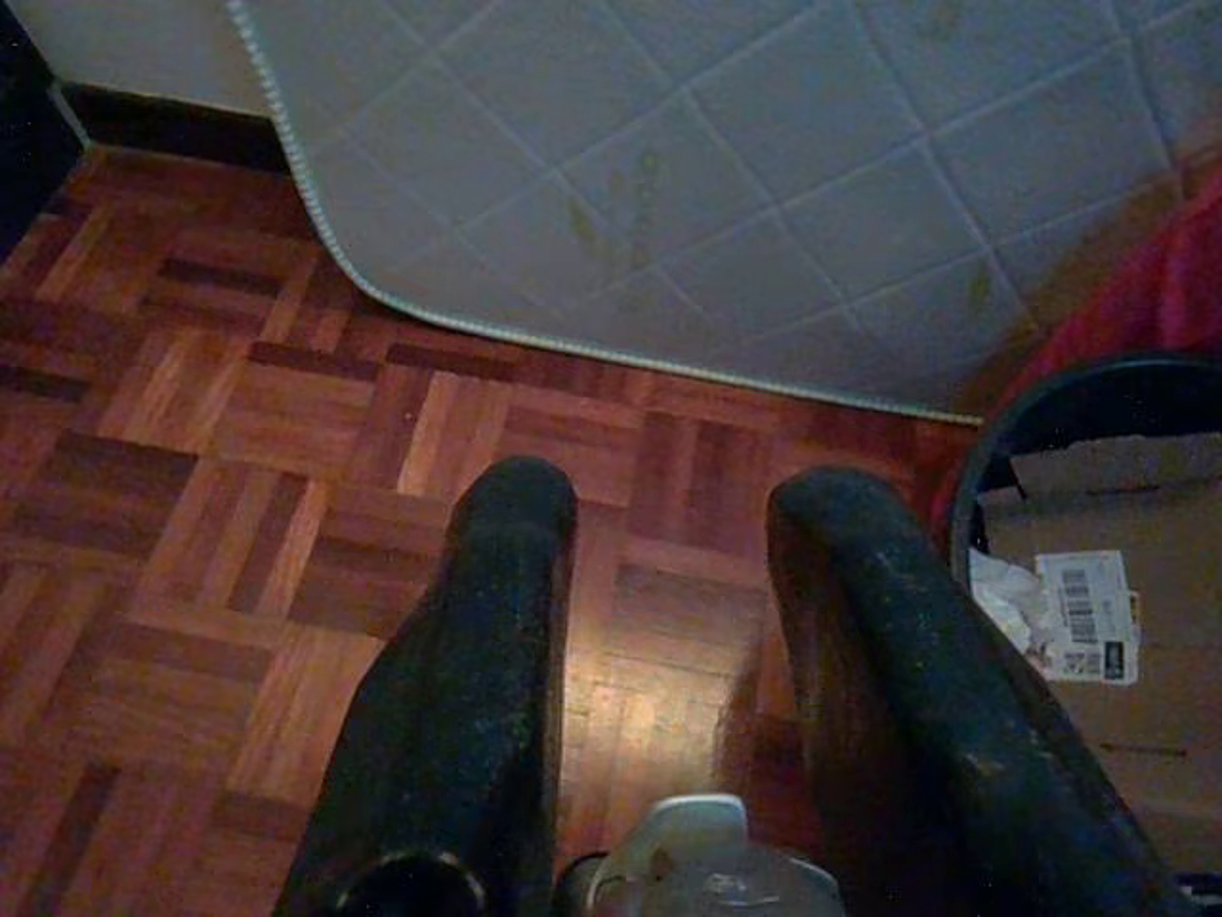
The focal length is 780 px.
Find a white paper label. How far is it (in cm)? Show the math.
Location: (1093, 639)
Edges: (1085, 680), (1088, 552)
Span in the image = √((1088 - 1085)² + (680 - 552)²) = 128 px
Physical span ≈ 7.6 cm
Distance = focal length · physical span / span in the image = 780 · 7.6 / 128 = 46.3 cm
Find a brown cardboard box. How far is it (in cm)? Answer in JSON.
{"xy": [1138, 497], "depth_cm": 45.4}
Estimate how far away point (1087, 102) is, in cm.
42.0
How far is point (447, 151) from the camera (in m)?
0.525
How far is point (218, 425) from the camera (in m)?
0.660
